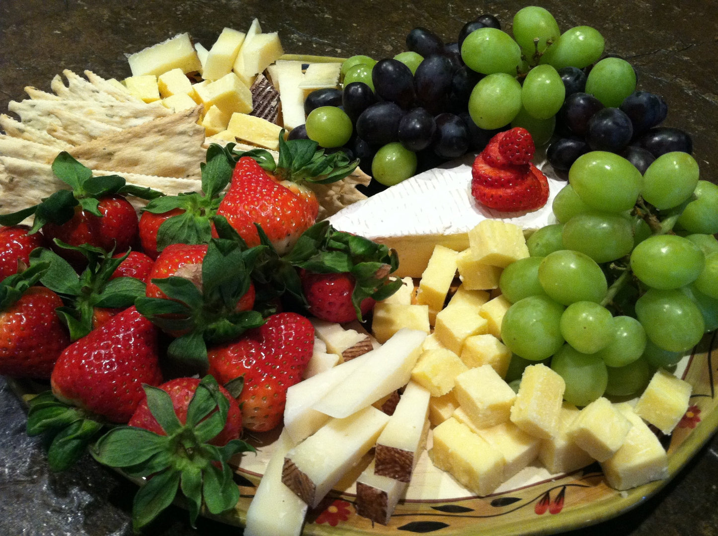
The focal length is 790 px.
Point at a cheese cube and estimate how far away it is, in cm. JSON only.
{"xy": [636, 455], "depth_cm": 27.1}
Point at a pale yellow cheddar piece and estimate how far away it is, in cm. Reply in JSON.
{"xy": [331, 453], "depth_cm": 26.5}
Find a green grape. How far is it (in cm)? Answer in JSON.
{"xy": [606, 181], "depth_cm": 29.3}
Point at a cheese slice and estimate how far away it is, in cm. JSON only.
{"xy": [430, 215], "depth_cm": 35.3}
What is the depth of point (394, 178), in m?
0.371
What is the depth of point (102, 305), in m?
0.285
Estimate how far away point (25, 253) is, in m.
0.299
